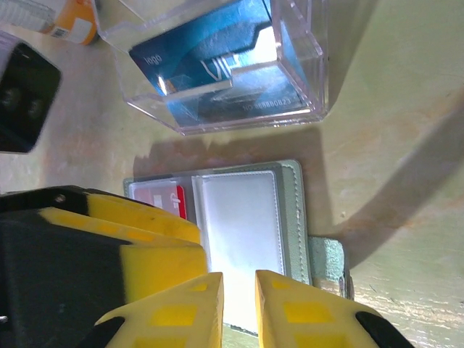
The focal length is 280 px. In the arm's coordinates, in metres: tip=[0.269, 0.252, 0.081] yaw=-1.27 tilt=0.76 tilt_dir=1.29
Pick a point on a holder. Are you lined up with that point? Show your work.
Holder: pixel (290, 217)
Where the gripper would land if lowered straight down: (317, 239)
Gap right in the picture ≈ -0.014 m
Gap up in the picture ≈ 0.010 m
Picture right, in the arm's axes = (cos(yaw), sin(yaw)) = (cos(-1.27), sin(-1.27)) = (0.296, -0.955)
Picture up, in the arm's axes = (-sin(yaw), cos(yaw)) = (0.955, 0.296)
Move = gap right × picture right + gap up × picture up = -0.014 × (0.296, -0.955) + 0.010 × (0.955, 0.296) = (0.005, 0.016) m
Target = tip + move = (0.269, 0.252) + (0.005, 0.016) = (0.274, 0.268) m
Length of the move = √(0.005² + 0.016²) = 0.017 m
Lined up (within 0.02 m)? 0.017 < 0.02, so yes
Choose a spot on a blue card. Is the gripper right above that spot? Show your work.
Blue card: pixel (217, 65)
Where the gripper would land if lowered straight down: (317, 239)
Gap right in the picture ≈ -0.036 m
Gap up in the picture ≈ 0.087 m
Picture right, in the arm's axes = (cos(yaw), sin(yaw)) = (cos(-1.27), sin(-1.27)) = (0.296, -0.955)
Picture up, in the arm's axes = (-sin(yaw), cos(yaw)) = (0.955, 0.296)
Move = gap right × picture right + gap up × picture up = -0.036 × (0.296, -0.955) + 0.087 × (0.955, 0.296) = (0.072, 0.060) m
Target = tip + move = (0.269, 0.252) + (0.072, 0.060) = (0.341, 0.312) m
Length of the move = √(0.072² + 0.060²) = 0.094 m
Lined up (within 0.02 m)? 0.094 ≥ 0.02, so no
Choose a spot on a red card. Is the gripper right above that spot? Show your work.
Red card: pixel (163, 199)
Where the gripper would land if lowered straight down: (317, 239)
Gap right in the picture ≈ -0.108 m
Gap up in the picture ≈ 0.016 m
Picture right, in the arm's axes = (cos(yaw), sin(yaw)) = (cos(-1.27), sin(-1.27)) = (0.296, -0.955)
Picture up, in the arm's axes = (-sin(yaw), cos(yaw)) = (0.955, 0.296)
Move = gap right × picture right + gap up × picture up = -0.108 × (0.296, -0.955) + 0.016 × (0.955, 0.296) = (-0.017, 0.108) m
Target = tip + move = (0.269, 0.252) + (-0.017, 0.108) = (0.252, 0.360) m
Length of the move = √((-0.017)² + 0.108²) = 0.109 m
Lined up (within 0.02 m)? 0.109 ≥ 0.02, so no
